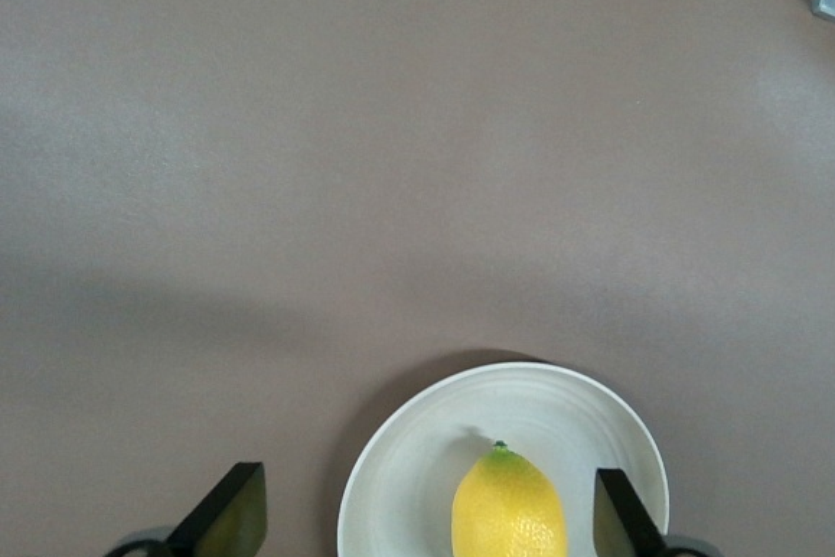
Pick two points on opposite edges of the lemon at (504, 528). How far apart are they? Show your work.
Actual span ≈ 5.9 cm
Endpoints: (452, 528), (566, 528)
Span in the image = 566 - 452 = 114 px
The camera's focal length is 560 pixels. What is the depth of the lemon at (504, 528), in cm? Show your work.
Distance from the camera = focal length × actual span / span in the image = 560 × 5.9 / 114 = 29.0 cm
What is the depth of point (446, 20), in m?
0.312
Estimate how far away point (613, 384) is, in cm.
35.1
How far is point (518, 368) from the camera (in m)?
0.328
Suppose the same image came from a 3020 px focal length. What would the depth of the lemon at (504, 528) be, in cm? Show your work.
Distance from the camera = focal length × actual span / span in the image = 3020 × 5.9 / 114 = 156.3 cm
